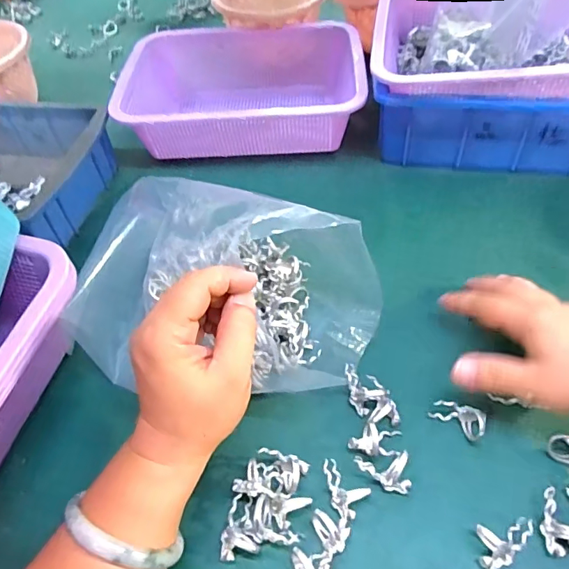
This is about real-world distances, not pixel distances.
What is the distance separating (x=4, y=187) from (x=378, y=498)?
485 mm

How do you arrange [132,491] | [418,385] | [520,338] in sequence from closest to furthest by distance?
[132,491] < [520,338] < [418,385]

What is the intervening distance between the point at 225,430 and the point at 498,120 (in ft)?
1.269

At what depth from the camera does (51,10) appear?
0.823m

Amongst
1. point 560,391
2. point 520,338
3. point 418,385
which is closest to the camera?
point 560,391

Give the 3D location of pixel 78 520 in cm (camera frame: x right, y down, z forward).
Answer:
(-10.6, 12.1, 24.8)

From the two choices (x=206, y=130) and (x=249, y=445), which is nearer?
(x=249, y=445)

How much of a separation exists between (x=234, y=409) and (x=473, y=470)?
0.562 feet

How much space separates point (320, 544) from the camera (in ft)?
0.979

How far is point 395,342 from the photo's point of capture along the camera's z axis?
0.380 meters

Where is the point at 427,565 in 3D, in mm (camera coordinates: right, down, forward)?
(85, 167, 287)

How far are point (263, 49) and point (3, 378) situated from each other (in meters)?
0.501

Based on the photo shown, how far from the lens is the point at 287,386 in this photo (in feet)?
1.175

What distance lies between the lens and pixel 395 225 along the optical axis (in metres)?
0.463

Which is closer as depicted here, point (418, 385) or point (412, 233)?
point (418, 385)

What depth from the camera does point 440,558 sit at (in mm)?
290

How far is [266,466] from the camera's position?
1.063 feet

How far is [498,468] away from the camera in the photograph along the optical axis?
0.321 metres

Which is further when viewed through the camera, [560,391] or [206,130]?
[206,130]

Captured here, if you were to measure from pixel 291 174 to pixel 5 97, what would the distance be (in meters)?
0.381

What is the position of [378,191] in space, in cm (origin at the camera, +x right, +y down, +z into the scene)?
(9.6, -9.5, 49.6)

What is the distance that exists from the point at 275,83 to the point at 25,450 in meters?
0.512

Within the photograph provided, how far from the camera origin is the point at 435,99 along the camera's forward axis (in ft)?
1.499
